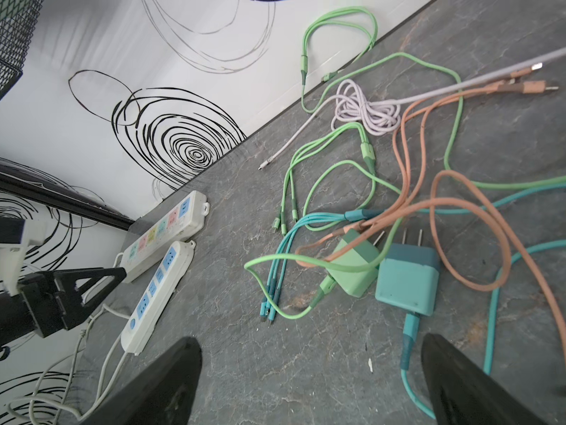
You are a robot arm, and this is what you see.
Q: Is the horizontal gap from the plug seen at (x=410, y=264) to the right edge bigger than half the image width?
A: No
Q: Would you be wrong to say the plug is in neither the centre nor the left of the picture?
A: No
